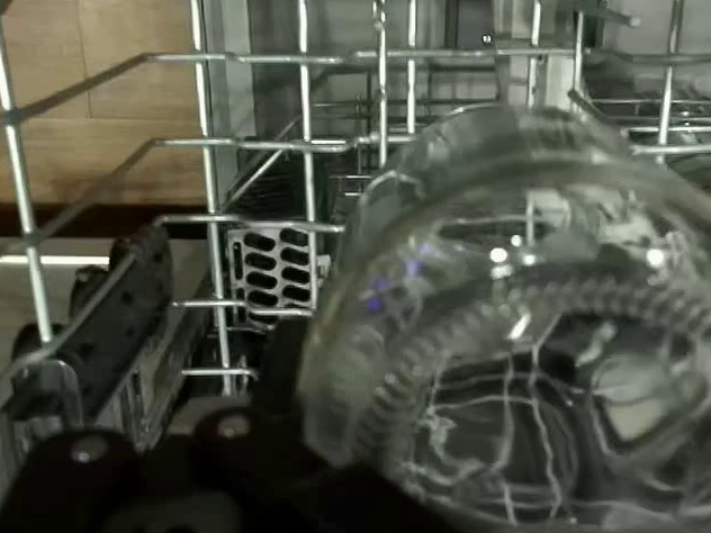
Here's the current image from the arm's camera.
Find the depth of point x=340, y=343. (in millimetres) 121
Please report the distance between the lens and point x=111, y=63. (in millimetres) 1002
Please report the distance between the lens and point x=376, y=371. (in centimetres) 11.7
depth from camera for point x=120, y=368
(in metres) 0.358
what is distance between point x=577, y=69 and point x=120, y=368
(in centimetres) 25.5
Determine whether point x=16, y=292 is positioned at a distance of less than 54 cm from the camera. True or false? false
